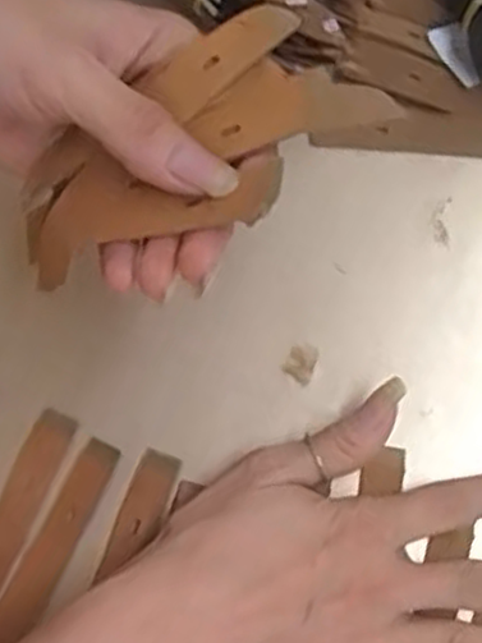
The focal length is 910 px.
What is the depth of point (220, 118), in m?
0.27
